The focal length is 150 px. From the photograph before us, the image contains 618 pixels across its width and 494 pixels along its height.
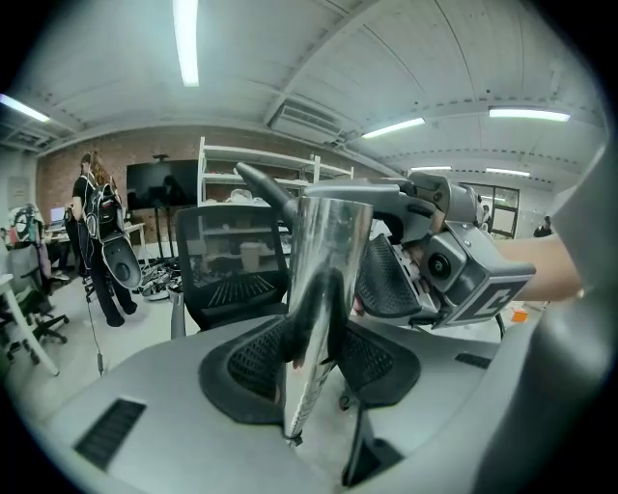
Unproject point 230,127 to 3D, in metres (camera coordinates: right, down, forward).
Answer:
(-1.580, -2.389, 2.299)

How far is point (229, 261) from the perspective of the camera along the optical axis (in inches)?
24.44

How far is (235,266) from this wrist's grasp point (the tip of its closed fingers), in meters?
0.631

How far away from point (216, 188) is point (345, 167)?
3472 mm

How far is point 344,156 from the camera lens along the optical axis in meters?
3.902

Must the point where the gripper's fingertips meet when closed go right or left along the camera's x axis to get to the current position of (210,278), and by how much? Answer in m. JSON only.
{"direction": "left", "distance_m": 0.424}

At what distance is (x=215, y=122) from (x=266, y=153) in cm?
136.8

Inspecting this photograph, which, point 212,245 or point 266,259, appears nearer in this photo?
point 212,245

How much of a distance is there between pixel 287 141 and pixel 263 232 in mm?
3259

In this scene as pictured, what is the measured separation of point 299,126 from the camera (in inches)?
99.55

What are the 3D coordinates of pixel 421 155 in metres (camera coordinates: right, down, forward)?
(3.611, -2.859, 3.561)

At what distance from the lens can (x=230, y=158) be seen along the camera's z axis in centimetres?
234.6

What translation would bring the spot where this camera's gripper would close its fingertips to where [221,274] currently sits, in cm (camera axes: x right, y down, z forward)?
(-39.2, 7.7, 48.1)

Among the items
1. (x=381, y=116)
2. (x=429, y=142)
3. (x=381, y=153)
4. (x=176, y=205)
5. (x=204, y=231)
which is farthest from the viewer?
(x=381, y=153)

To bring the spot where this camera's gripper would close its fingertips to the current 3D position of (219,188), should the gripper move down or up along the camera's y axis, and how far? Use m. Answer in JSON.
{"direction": "up", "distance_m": 1.154}

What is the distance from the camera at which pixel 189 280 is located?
490 mm

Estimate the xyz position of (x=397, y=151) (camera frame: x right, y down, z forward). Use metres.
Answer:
(2.843, -2.984, 3.798)

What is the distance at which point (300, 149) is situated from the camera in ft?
10.454

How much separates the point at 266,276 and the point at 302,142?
3585 mm

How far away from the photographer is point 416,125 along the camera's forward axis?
2.249 m

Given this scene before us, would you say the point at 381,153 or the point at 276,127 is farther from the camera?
the point at 381,153

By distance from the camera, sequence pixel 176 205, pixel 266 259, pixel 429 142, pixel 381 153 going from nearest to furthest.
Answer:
pixel 266 259 → pixel 176 205 → pixel 429 142 → pixel 381 153

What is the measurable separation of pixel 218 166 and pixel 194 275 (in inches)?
110.20

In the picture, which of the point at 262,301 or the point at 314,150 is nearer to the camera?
the point at 262,301

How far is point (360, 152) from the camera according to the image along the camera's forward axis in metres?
4.266

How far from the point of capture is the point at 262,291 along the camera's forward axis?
0.712 meters

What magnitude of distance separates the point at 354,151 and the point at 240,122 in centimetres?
302.6
